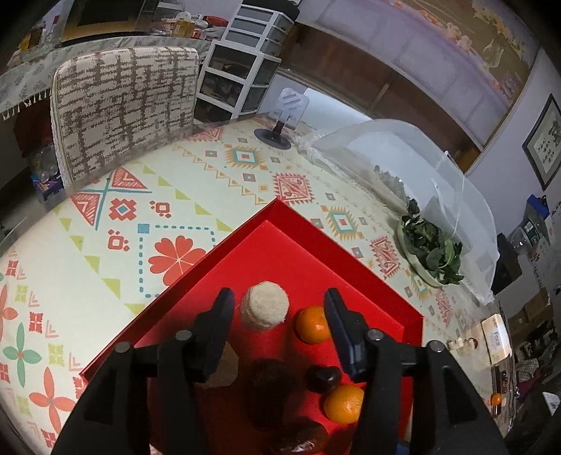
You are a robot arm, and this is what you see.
which nearer the red tray located at 368,277 vs the phone stand located at 277,134: red tray
farther from camera (the patterned chair located at 126,108 vs the pale cake located at 265,308): patterned chair
distance the surface at 202,84 to the orange located at 313,324 (cm): 155
the surface at 440,146 observed depth (cm): 113
depth reading for the orange located at 313,324 (cm): 15
further back: the surface at 202,84 or the surface at 365,167: surface at 202,84
the surface at 292,112 range from camera (cm): 37
deeper of the surface at 422,205 and the surface at 122,280: surface at 422,205
